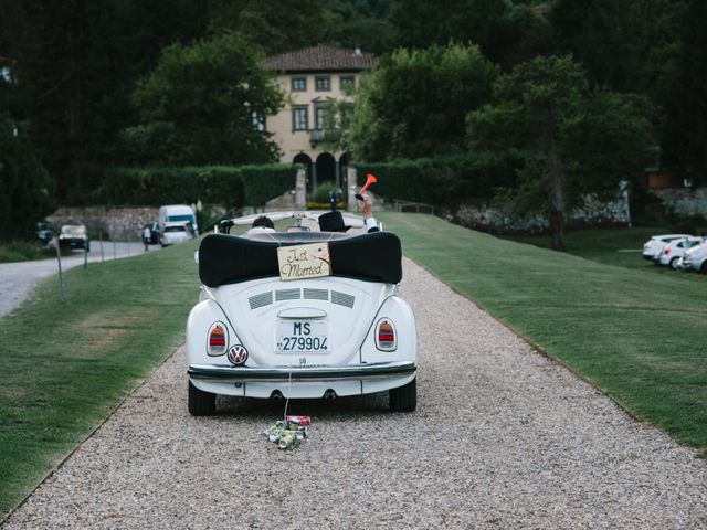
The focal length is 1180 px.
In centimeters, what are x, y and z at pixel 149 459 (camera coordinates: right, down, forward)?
(-149, 143, 860)

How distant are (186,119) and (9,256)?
3167 cm

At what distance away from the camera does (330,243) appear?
10.2m

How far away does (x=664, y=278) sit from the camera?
1235 inches

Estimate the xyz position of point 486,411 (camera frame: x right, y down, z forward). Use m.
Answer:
(1.17, 1.28, 10.31)

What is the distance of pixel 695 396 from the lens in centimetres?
1052

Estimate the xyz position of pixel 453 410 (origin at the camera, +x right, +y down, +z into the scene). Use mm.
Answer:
(882, 1282, 10383)

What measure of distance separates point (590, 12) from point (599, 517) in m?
72.8

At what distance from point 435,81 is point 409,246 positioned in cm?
3917

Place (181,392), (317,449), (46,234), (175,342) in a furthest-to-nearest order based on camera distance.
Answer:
1. (46,234)
2. (175,342)
3. (181,392)
4. (317,449)

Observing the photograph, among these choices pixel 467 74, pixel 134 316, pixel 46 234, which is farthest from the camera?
pixel 467 74

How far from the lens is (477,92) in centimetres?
7512

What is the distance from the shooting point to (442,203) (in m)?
70.6

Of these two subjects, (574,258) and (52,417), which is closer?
(52,417)

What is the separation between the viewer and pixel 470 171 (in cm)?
7069

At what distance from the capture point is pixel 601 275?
27.7m

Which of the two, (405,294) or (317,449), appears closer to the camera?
(317,449)

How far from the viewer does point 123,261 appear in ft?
116

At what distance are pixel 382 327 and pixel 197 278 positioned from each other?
57.2ft

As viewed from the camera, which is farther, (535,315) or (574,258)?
(574,258)

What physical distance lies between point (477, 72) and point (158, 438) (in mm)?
67589

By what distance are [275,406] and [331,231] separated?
200cm

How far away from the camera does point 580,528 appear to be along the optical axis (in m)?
6.66
